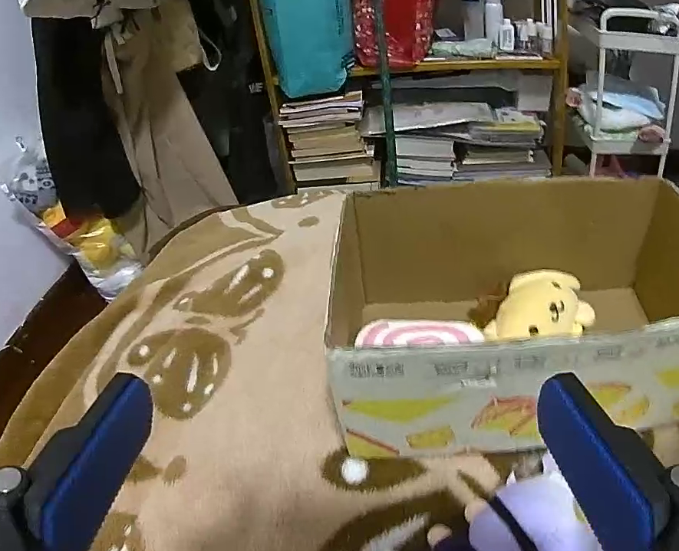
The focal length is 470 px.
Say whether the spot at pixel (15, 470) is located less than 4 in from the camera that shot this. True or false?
true
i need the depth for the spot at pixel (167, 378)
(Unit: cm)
37.4 cm
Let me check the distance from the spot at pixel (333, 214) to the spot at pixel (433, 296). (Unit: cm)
19.1 cm
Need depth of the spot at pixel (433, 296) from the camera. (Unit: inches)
14.9 in
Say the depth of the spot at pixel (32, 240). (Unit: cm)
101.9 cm
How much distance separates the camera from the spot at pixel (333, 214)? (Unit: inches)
20.7 in
